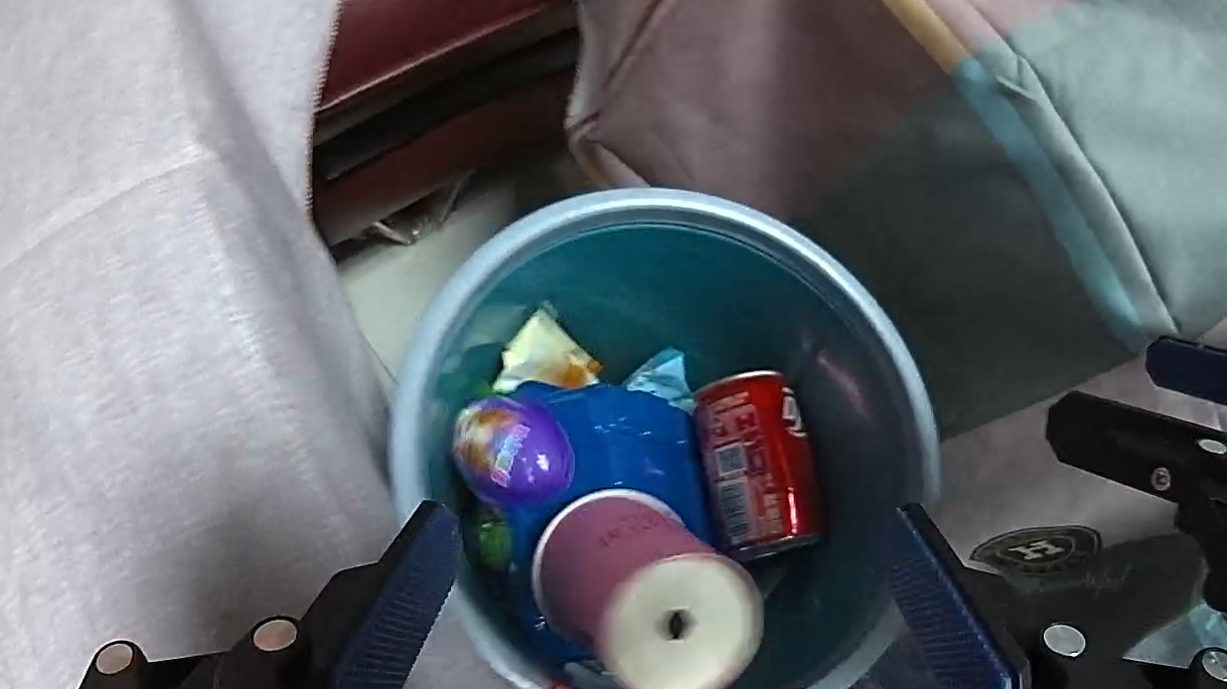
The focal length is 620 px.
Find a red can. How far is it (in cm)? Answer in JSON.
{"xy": [760, 468], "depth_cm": 30.6}
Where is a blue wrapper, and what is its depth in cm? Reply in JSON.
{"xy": [629, 448], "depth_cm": 27.9}
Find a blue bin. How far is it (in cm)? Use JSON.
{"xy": [674, 211], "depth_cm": 27.6}
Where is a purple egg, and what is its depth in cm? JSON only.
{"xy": [510, 453], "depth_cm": 24.3}
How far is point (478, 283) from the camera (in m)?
0.232
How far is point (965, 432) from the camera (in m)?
0.303
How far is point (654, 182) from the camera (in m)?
0.352
